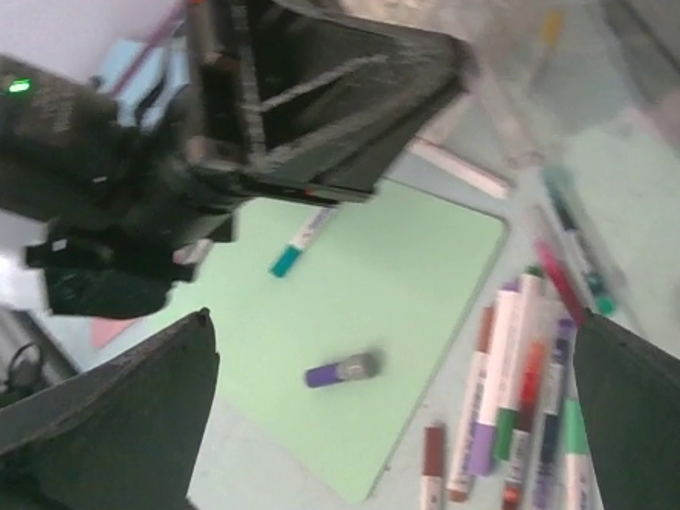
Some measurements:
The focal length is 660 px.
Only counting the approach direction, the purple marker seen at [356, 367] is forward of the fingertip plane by 14.7cm.
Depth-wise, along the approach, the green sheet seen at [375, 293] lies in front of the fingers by 20.6cm.
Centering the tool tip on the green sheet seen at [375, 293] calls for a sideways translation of 1.8cm left.
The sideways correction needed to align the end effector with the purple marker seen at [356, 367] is 2.9cm left.
